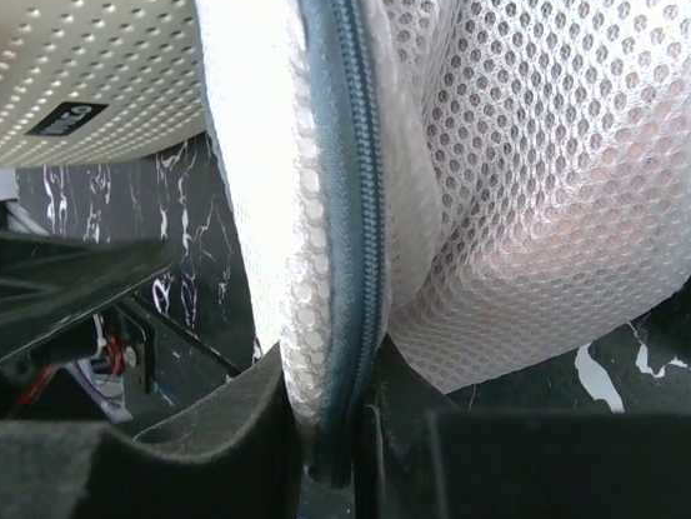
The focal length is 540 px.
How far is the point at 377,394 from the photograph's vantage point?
91 mm

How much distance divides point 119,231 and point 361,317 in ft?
1.511

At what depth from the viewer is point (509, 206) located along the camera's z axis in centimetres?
13.7

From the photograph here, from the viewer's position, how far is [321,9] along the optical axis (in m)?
0.078

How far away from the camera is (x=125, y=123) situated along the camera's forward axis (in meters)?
0.302

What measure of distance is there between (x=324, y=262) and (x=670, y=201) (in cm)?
9.3

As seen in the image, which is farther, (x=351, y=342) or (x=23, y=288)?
(x=23, y=288)

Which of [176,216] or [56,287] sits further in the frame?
[176,216]

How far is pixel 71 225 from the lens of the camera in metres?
0.581

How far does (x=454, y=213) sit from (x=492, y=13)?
49 mm

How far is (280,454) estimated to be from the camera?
77mm

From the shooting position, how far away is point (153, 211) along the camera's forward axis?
1.461ft

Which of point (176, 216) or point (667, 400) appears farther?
point (176, 216)

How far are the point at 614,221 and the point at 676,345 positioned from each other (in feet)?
0.273

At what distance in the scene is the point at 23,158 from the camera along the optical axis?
1.129 ft

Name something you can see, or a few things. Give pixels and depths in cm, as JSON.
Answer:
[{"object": "bag", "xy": [556, 151], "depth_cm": 12.9}, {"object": "pale pink tint", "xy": [632, 215], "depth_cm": 13.0}]

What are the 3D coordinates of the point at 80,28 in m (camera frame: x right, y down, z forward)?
(-0.092, -0.080, 0.191)

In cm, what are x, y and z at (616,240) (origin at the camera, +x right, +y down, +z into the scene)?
(6.8, -0.5, 13.4)
